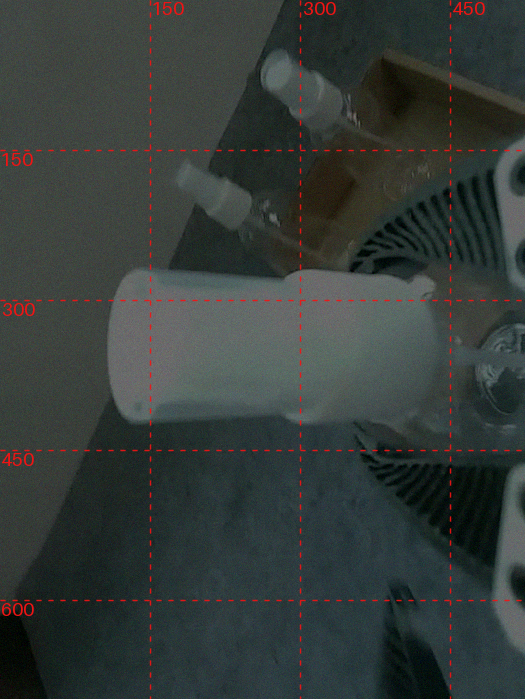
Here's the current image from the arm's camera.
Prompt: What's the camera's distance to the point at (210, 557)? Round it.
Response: 42 centimeters

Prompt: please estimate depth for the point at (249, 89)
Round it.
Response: 43 centimeters

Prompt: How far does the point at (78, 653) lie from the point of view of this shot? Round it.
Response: 53 centimeters

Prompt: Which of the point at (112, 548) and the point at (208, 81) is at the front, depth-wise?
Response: the point at (208, 81)

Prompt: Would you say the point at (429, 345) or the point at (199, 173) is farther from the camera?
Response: the point at (199, 173)

